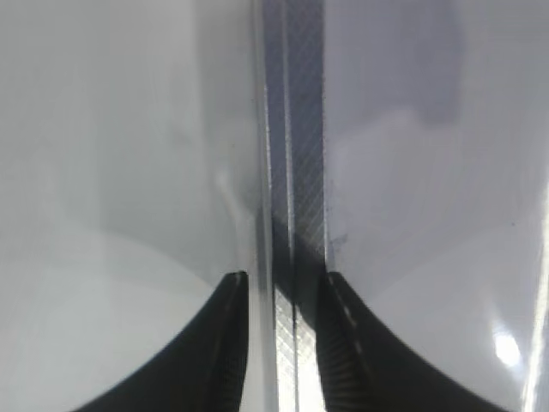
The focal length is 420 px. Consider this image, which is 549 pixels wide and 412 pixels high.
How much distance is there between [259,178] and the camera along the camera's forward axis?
13.1cm

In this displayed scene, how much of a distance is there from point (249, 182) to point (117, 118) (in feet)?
0.139

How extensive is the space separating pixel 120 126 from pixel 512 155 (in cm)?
12.2

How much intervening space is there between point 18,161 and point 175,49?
5.5 cm

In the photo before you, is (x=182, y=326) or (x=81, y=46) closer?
(x=81, y=46)

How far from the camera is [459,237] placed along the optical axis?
5.54 inches

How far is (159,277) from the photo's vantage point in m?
0.134

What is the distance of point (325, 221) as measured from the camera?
0.408 ft

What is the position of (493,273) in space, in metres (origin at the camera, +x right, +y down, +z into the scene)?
(0.074, 0.027, 0.143)

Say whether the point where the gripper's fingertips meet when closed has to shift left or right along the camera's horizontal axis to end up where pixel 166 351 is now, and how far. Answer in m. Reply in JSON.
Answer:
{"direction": "left", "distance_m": 0.022}

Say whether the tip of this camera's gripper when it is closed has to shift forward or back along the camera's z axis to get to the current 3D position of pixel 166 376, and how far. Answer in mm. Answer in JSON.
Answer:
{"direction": "back", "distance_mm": 50}

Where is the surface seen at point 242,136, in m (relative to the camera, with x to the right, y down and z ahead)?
(-0.010, -0.017, 0.128)

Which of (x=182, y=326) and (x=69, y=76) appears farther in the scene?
(x=182, y=326)

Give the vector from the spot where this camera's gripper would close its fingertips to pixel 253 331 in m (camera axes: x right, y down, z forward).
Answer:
(-0.009, 0.014, 0.017)

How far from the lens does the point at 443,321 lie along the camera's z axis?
14.2cm

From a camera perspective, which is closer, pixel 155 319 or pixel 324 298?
pixel 324 298

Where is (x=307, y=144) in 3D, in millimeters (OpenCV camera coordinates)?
(9, -13, 118)

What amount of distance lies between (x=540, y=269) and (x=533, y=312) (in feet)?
0.048

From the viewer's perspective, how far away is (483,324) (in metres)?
0.143

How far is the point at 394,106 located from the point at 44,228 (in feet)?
0.359

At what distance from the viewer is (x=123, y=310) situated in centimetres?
13.5

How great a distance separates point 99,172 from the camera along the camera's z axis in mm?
124

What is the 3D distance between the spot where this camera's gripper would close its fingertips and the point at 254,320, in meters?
0.019

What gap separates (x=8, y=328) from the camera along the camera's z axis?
13.0 centimetres

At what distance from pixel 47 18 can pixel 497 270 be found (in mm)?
157
